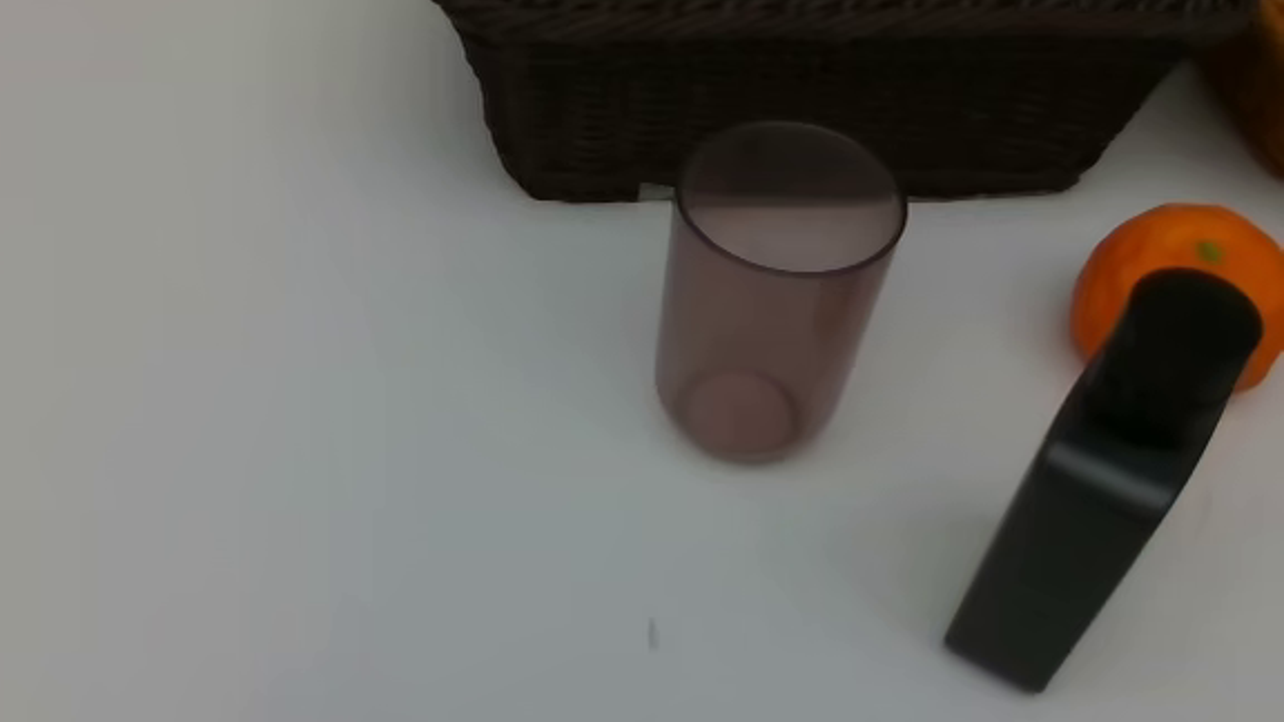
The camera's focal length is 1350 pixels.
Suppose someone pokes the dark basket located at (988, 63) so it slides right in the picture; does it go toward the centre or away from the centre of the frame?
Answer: Away from the centre.
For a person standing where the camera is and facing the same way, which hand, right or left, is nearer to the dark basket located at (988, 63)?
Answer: Right.
